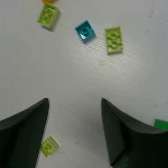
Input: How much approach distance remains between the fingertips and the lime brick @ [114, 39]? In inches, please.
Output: 6.5
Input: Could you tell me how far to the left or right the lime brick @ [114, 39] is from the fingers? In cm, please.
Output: 7.2 to the right
